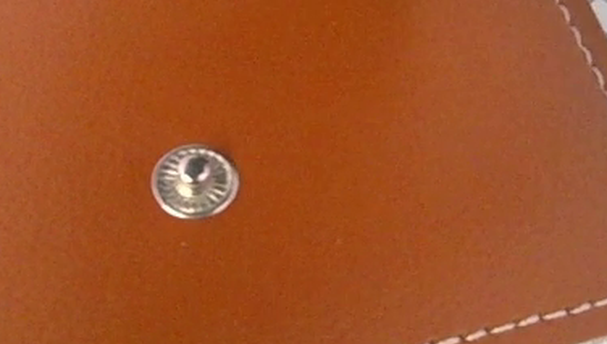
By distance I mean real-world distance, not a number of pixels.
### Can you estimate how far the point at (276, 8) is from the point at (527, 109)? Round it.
3 centimeters

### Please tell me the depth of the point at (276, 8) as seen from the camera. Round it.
8 centimeters

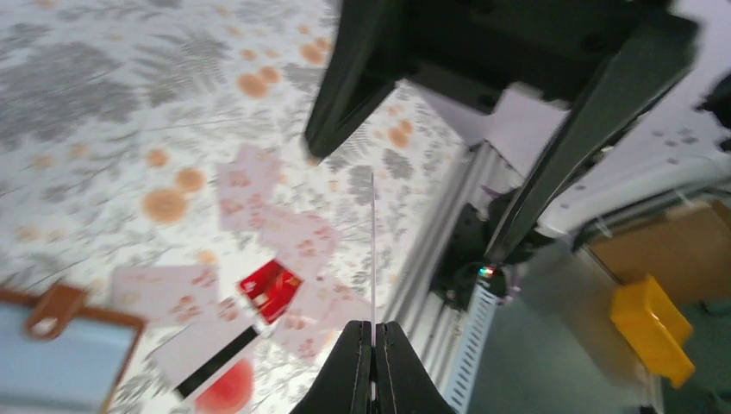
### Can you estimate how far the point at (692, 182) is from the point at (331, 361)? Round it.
44 centimeters

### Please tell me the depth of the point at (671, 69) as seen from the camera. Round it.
10 centimeters

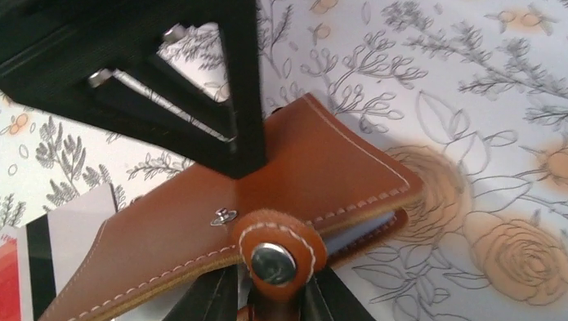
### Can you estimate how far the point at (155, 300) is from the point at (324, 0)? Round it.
16 centimeters

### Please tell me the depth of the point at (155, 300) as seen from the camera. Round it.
14 centimeters

